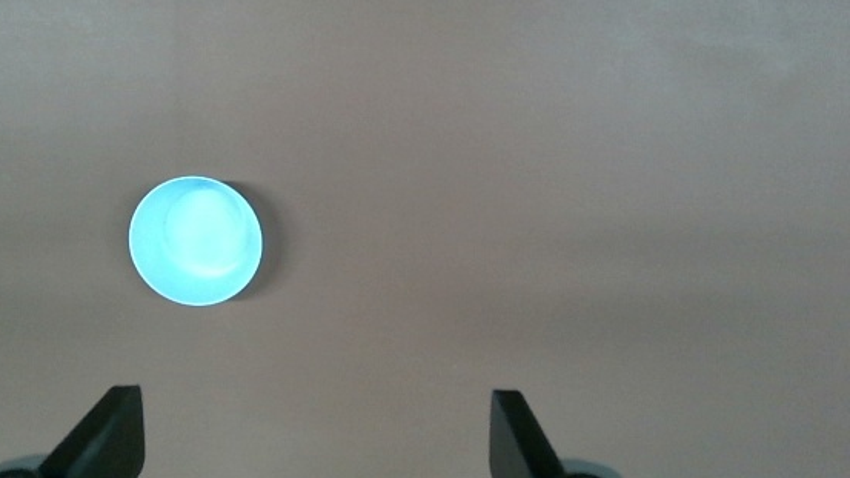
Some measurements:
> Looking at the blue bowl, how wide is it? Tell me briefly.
roughly 120 mm
